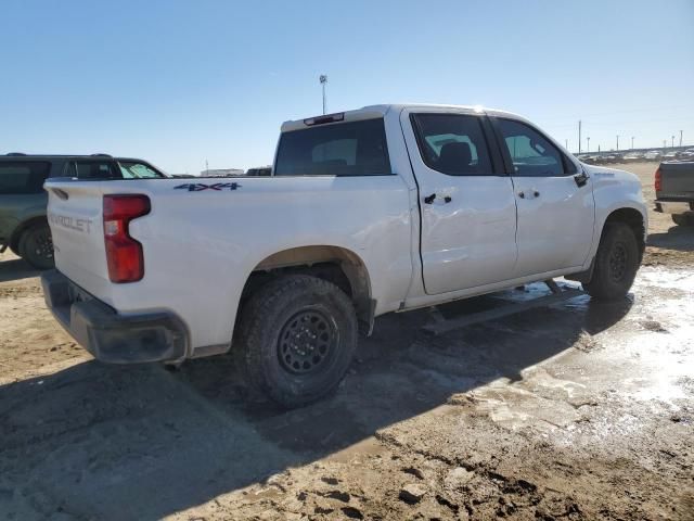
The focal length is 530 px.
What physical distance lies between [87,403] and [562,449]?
302 cm

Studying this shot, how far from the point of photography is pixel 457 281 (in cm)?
428

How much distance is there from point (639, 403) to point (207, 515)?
2.81 m

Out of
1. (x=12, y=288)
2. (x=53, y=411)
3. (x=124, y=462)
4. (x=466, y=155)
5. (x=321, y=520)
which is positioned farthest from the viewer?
(x=12, y=288)

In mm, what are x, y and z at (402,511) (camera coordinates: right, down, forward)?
(258, 1158, 2459)

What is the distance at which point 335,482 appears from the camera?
8.84 ft

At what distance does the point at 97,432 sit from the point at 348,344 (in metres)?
1.66

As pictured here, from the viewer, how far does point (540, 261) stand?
4.96 m

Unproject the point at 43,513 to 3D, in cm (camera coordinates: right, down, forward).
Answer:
(-140, 117, 246)

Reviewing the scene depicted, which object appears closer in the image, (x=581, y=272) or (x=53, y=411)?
(x=53, y=411)

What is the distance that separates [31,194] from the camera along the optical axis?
8570 mm

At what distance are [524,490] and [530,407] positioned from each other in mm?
968

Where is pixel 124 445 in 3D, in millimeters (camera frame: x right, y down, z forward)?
(-1286, 1067, 3076)

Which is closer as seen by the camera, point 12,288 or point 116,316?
point 116,316

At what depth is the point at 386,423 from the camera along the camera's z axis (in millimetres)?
3311

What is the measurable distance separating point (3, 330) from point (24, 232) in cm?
376

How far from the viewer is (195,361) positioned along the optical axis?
4371 millimetres

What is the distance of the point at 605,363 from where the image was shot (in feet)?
14.0

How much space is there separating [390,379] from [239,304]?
1345 mm

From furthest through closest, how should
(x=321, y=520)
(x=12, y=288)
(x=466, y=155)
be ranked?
(x=12, y=288), (x=466, y=155), (x=321, y=520)

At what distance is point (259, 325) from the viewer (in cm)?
326

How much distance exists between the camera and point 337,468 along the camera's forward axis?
2826 mm

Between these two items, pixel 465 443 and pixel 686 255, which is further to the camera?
pixel 686 255
